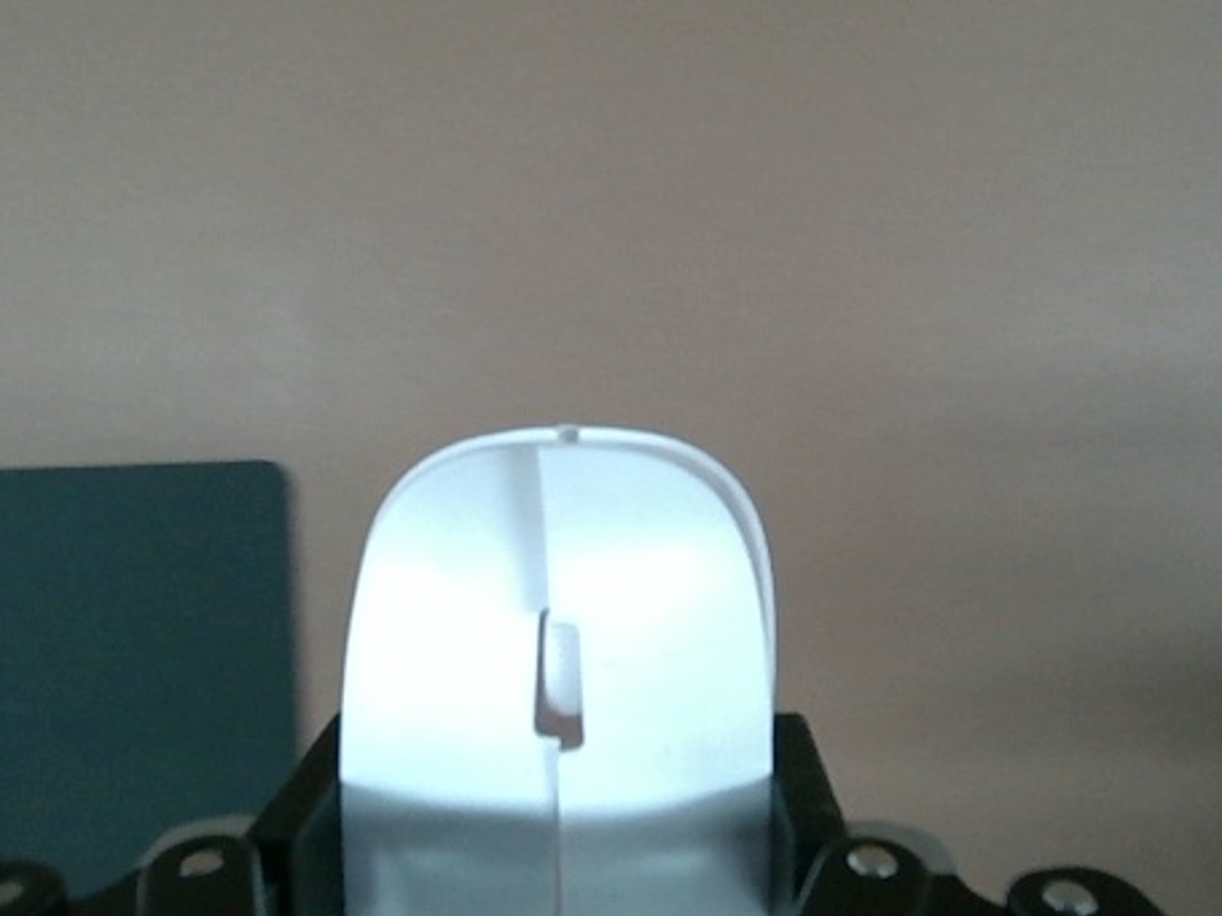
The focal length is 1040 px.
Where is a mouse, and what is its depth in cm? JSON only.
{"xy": [554, 748], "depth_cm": 12.9}
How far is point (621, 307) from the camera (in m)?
0.385
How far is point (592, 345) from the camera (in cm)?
38.5
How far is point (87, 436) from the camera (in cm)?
39.2
